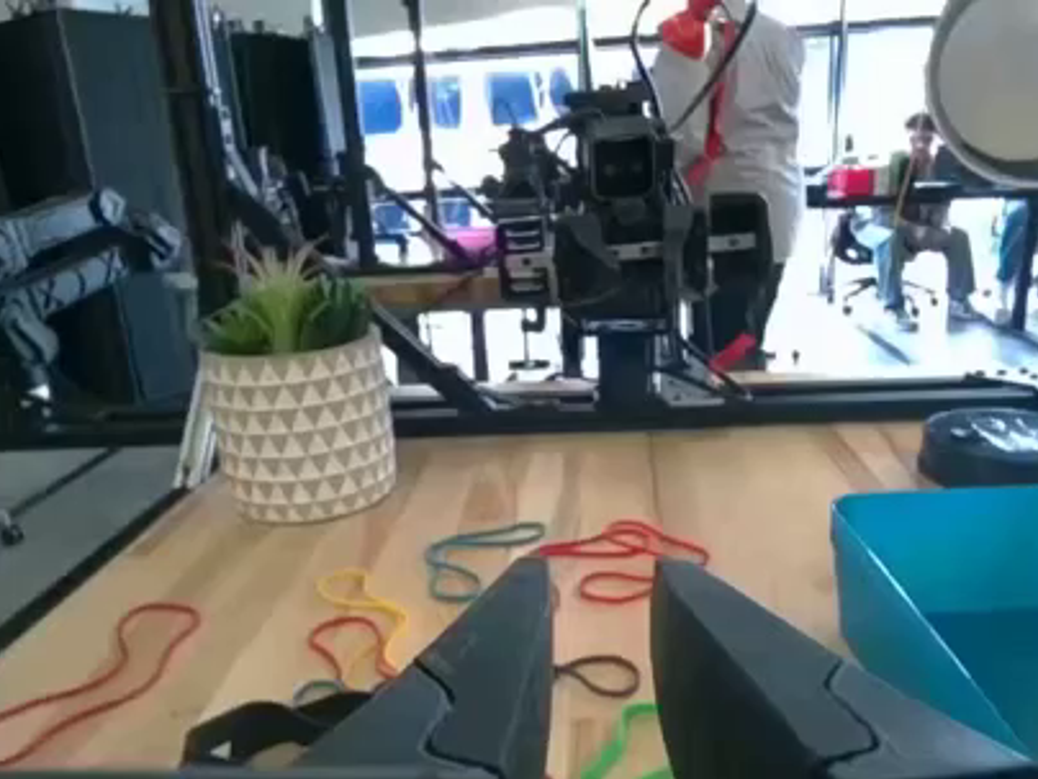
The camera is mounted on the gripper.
<question>depth of the white pot
A rough figure will do. Write numbers in words.</question>
<answer>fifty-seven centimetres</answer>
<question>Looking at the picture, what's the actual width of the white pot? A rough figure will do. Write numbers in words.</question>
<answer>twelve centimetres</answer>
